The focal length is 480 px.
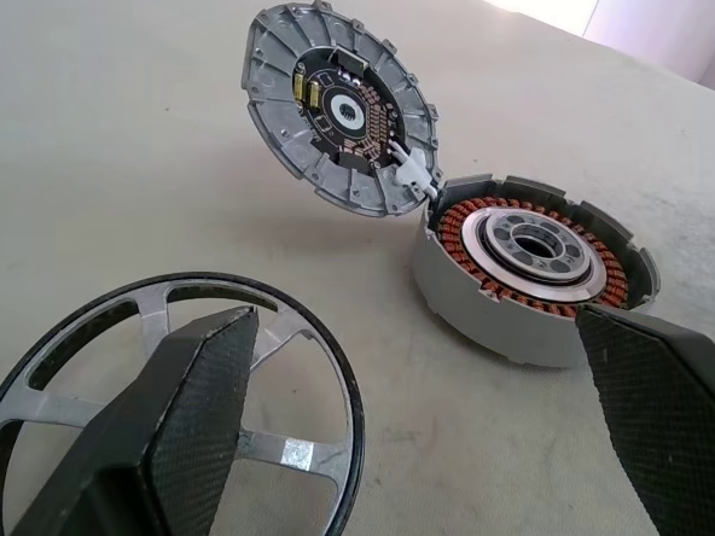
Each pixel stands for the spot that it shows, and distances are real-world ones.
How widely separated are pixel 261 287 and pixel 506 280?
89 millimetres

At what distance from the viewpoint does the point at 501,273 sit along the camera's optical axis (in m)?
0.172

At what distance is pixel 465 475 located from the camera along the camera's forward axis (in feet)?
0.448

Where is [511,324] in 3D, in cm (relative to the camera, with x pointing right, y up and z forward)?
(5.1, -1.9, 15.7)

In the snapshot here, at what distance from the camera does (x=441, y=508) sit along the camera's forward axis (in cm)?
12.8

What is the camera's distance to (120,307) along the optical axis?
0.119 meters

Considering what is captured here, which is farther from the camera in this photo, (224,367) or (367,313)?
(367,313)

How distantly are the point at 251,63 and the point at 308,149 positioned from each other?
0.115ft

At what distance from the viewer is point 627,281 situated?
0.186 metres

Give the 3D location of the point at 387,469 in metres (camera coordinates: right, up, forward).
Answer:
(0.008, -0.057, 0.134)

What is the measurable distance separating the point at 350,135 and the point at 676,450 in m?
0.151

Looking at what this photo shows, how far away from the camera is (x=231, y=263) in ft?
0.614

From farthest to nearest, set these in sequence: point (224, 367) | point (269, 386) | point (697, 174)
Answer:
1. point (697, 174)
2. point (269, 386)
3. point (224, 367)

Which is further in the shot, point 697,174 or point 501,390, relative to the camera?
point 697,174

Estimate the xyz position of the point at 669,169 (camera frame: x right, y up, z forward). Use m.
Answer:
(0.217, 0.069, 0.328)

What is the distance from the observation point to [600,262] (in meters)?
0.187

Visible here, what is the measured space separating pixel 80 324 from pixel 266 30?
0.391 feet

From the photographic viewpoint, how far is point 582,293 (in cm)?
17.1

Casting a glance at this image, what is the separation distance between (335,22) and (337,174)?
0.071m

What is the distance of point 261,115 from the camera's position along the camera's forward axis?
0.531ft

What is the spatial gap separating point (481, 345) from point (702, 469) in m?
0.113

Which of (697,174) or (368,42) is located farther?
(697,174)

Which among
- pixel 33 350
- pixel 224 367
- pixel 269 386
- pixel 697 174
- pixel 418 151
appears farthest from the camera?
pixel 697 174
